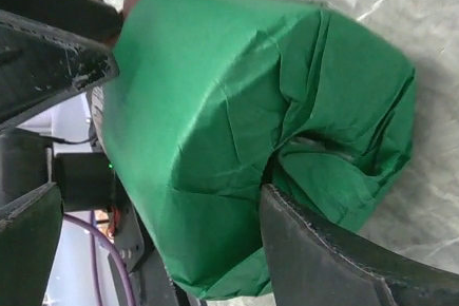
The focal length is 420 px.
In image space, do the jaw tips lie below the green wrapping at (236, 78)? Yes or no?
Yes.

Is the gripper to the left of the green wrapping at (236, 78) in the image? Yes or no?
Yes.

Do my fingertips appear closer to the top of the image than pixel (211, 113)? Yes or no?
No.

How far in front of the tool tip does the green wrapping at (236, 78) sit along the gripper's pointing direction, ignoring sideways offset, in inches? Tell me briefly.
Approximately 0.5 in.

